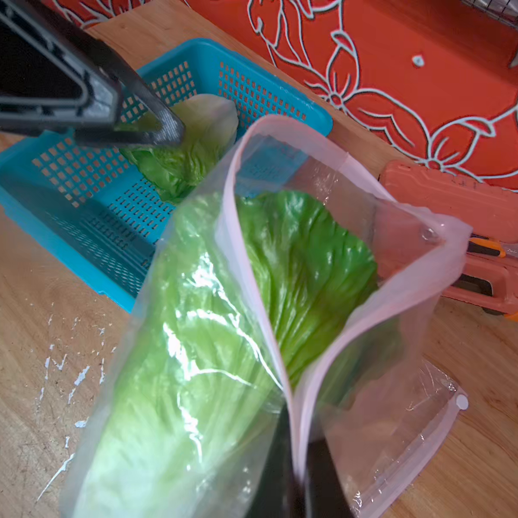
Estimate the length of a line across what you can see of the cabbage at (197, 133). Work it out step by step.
Actual size ≈ 17.2 cm
Edges: (147, 178), (233, 102)
Apparent size = √((233 - 147)² + (178 - 102)²) = 115 px
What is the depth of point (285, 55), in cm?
60.3
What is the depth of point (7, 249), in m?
0.386
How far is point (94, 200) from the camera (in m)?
0.427
